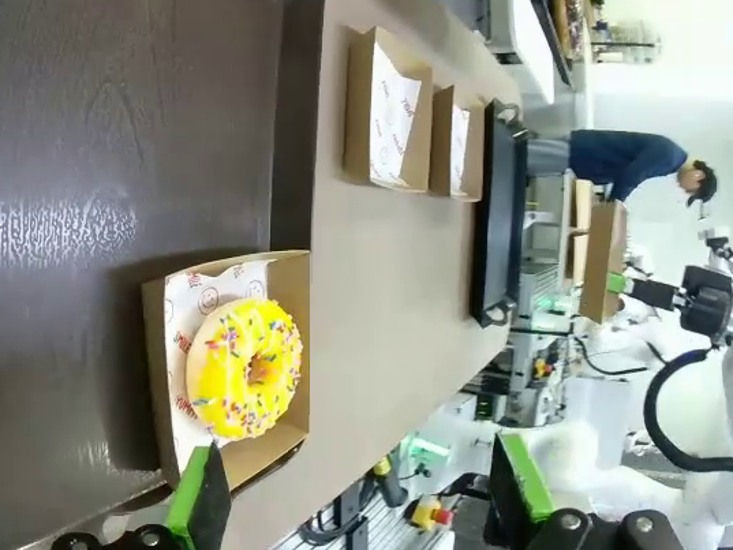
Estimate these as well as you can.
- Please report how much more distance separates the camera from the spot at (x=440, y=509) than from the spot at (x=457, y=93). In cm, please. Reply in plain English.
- The distance from the camera to the spot at (x=440, y=509) exceeds that to the spot at (x=457, y=93) by 41.8 cm.
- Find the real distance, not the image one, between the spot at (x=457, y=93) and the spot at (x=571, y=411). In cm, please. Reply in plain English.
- Between the spot at (x=457, y=93) and the spot at (x=571, y=411), the distance is 229.3 cm.
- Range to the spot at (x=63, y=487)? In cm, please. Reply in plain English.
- The spot at (x=63, y=487) is at a depth of 21.3 cm.
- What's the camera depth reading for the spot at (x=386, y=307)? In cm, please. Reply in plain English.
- The depth of the spot at (x=386, y=307) is 53.7 cm.
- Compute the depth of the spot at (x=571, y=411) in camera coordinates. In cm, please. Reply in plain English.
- By my estimate, the spot at (x=571, y=411) is 247.9 cm from the camera.
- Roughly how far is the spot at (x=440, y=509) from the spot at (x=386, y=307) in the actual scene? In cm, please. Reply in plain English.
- The distance of the spot at (x=440, y=509) from the spot at (x=386, y=307) is about 78.1 cm.
